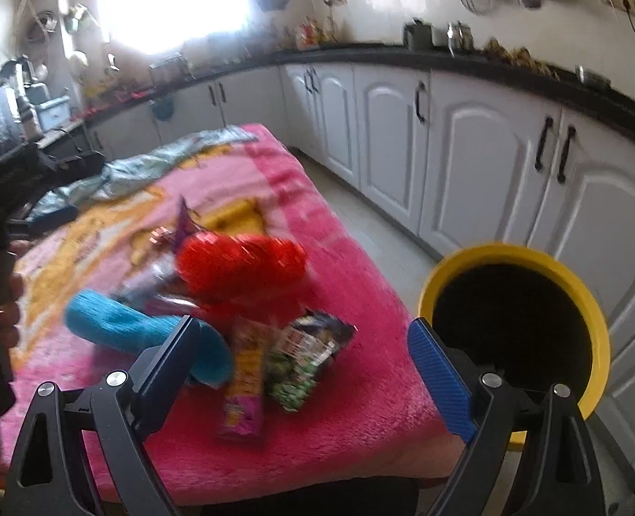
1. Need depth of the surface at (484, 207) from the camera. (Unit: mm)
Around 658 millimetres
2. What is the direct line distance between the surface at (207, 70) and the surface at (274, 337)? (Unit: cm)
Around 191.9 centimetres
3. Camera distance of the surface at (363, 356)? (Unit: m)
Around 0.200 metres
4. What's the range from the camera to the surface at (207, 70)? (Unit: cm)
Around 144.9 centimetres
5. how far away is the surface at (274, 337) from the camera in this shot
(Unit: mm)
Around 201 millimetres
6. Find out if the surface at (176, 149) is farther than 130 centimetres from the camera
No
